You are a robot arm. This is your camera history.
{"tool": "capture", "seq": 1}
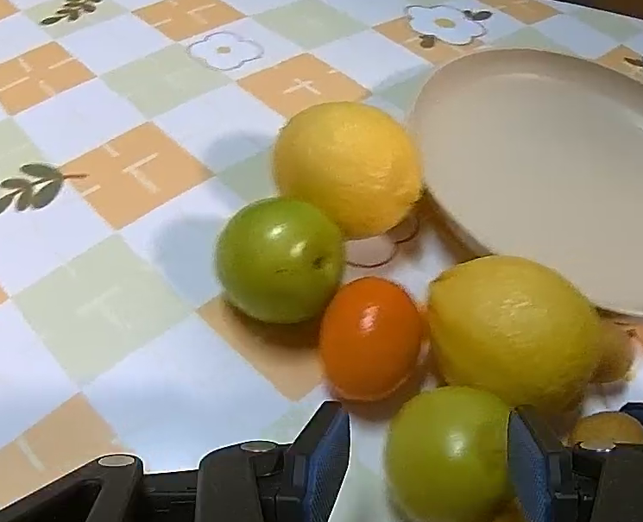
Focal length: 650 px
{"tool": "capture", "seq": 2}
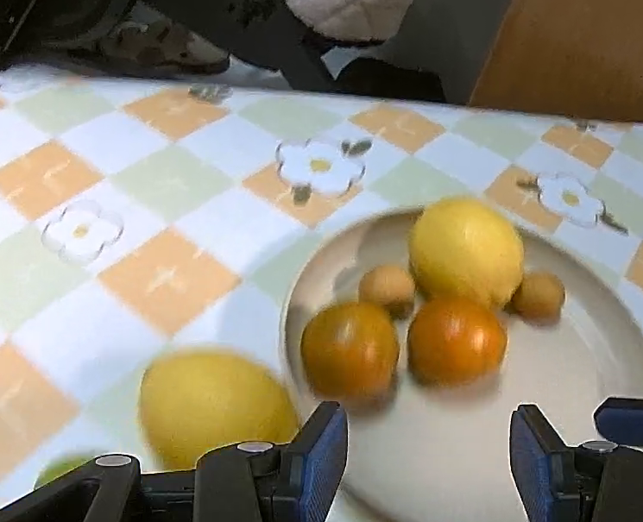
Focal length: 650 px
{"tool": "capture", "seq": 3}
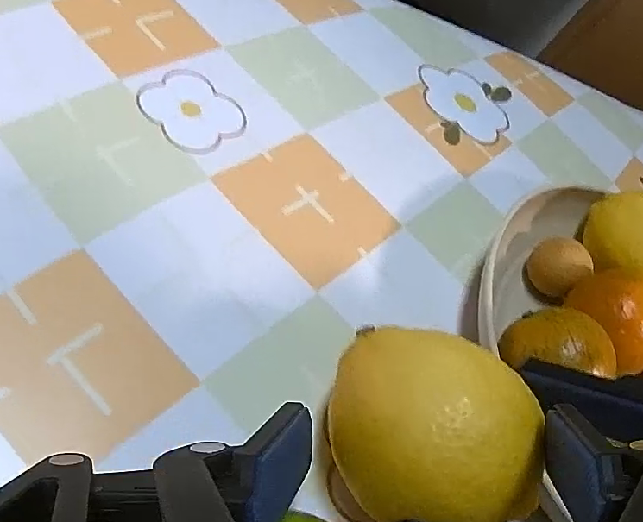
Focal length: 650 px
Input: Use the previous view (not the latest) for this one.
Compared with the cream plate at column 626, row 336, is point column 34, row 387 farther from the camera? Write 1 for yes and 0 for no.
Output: 0
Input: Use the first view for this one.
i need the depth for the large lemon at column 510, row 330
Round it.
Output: 8 inches.
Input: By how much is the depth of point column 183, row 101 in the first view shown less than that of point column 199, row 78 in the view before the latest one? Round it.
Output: 39 inches.
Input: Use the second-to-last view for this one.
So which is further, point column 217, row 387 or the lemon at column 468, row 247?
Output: The lemon at column 468, row 247.
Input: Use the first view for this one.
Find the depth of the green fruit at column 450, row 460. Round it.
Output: 7 inches.
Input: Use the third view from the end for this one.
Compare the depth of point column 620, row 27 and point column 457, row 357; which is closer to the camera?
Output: Point column 457, row 357.
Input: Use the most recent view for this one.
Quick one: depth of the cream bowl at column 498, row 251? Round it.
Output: 9 inches.
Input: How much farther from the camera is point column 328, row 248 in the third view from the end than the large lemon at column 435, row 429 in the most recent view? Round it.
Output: 3 inches.
